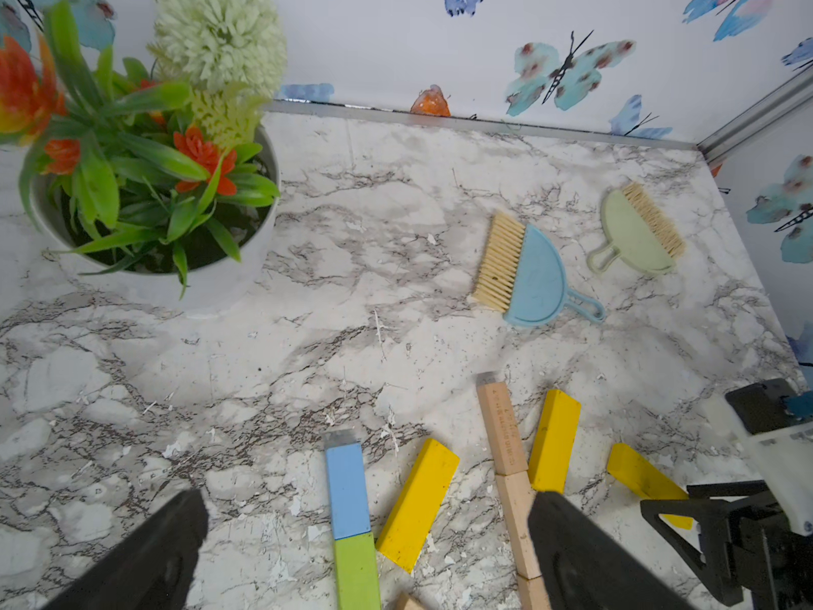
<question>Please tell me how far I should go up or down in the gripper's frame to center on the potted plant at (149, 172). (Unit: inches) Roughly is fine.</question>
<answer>up: 3 in</answer>
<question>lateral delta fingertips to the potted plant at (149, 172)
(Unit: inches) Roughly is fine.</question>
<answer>left: 4 in</answer>
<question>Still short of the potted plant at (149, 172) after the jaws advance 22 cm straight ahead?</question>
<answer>no</answer>
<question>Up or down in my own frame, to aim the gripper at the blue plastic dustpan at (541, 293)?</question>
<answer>down</answer>
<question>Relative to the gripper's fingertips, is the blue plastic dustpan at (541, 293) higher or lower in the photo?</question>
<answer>higher</answer>
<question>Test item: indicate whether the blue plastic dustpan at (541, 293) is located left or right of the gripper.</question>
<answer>right</answer>
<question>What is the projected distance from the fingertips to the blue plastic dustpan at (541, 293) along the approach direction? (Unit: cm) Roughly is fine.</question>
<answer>29 cm</answer>
